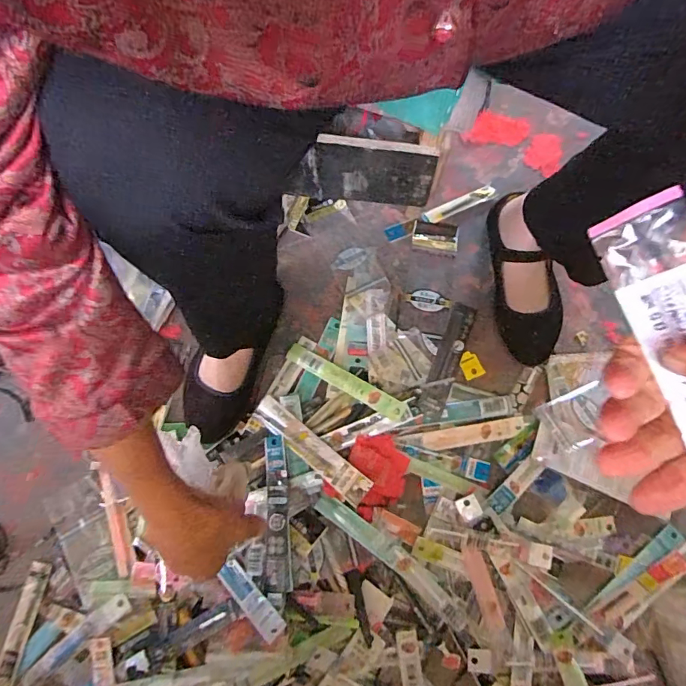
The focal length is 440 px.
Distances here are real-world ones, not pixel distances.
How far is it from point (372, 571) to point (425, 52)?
0.540m

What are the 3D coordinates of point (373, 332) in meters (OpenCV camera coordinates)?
(0.041, -0.015, 0.602)

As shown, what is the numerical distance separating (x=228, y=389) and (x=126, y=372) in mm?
273

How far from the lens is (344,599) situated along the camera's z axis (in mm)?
518

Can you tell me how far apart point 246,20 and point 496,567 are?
23.20 inches

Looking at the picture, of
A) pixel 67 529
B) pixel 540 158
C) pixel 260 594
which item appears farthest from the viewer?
pixel 540 158

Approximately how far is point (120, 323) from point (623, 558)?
639 millimetres

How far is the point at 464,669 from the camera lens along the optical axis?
526mm

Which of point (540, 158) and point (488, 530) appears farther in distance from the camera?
point (540, 158)

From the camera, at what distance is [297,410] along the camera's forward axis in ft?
1.877

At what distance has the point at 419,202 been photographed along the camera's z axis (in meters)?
0.592

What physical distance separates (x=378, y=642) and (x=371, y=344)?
0.356 metres

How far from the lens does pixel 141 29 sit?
5.59 inches

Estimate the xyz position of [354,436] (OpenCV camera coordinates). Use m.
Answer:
(0.015, 0.118, 0.559)

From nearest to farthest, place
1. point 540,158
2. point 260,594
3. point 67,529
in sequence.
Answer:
point 260,594 → point 67,529 → point 540,158

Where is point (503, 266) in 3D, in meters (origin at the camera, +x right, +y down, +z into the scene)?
(0.209, -0.100, 0.575)

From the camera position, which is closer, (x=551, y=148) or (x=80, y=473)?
(x=80, y=473)

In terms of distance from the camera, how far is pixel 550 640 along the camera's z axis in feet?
1.738

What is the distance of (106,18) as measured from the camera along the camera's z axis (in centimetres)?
13.4

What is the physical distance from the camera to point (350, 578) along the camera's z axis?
53.4 centimetres

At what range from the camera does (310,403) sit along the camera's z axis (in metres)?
0.593

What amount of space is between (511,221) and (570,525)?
38.4 cm
